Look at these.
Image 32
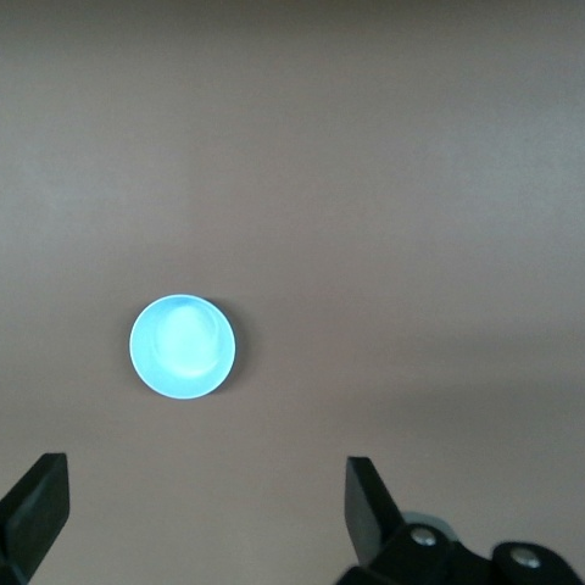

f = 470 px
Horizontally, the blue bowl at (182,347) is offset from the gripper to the left.
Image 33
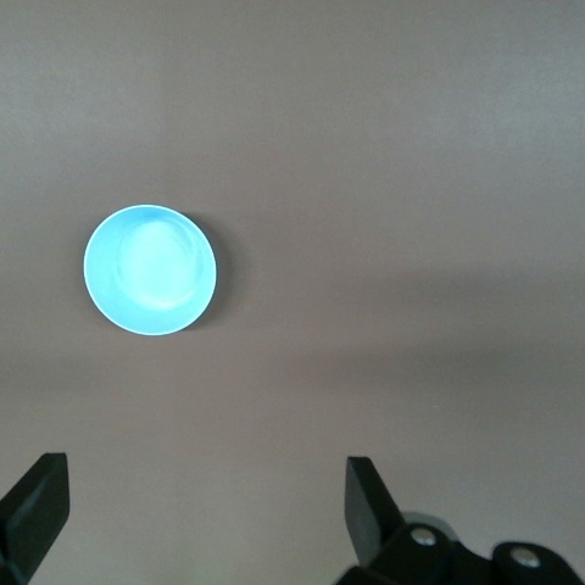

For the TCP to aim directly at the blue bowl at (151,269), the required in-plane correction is 76 mm left and 48 mm up.
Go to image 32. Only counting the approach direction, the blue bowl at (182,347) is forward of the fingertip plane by 409 mm.
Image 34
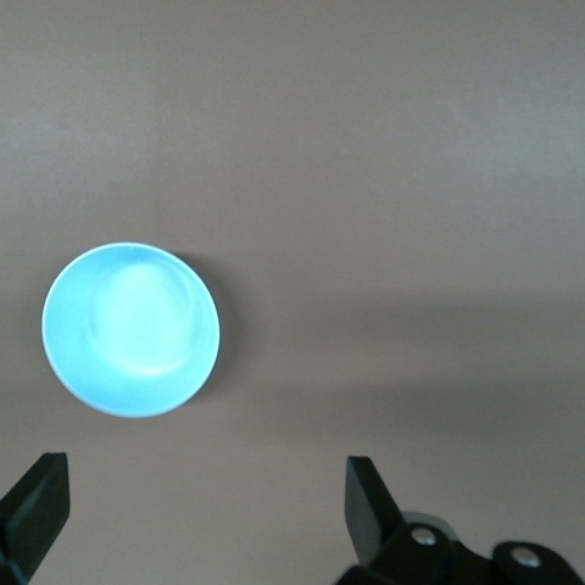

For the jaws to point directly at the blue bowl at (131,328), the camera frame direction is up.
